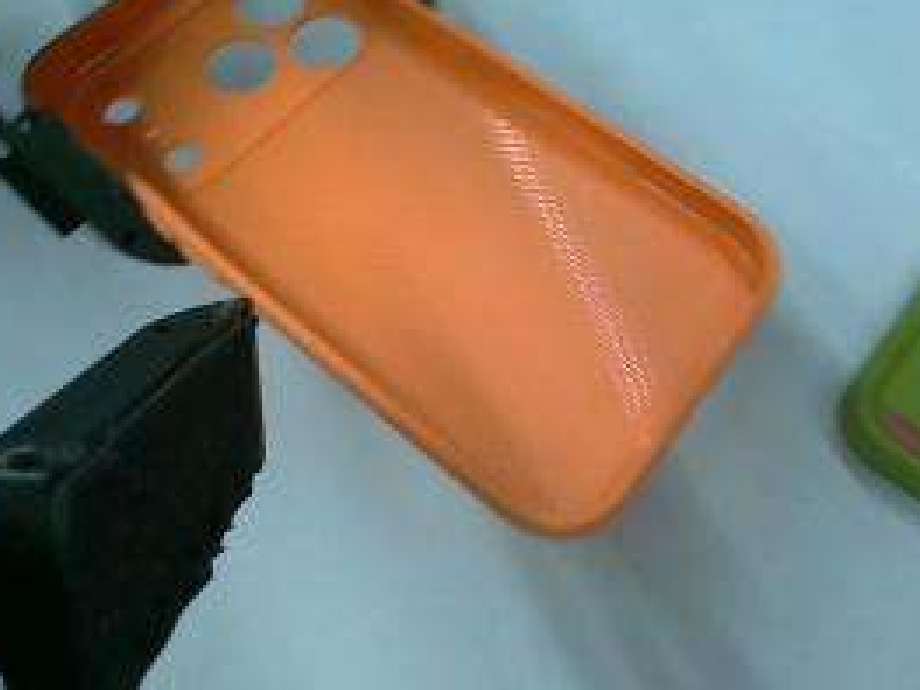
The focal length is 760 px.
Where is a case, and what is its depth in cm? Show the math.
Position in the image: (428, 243)
Edges: (286, 338), (495, 53)
Size in pixels = √((495 − 286)² + (338 − 53)²) = 353 px
Actual size ≈ 7.6 cm
Distance from the camera = focal length × actual size / size in pixels = 760 × 7.6 / 353 = 16.4 cm
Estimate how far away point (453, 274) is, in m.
0.15
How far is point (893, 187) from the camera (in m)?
0.23
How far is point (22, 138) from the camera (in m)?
0.14
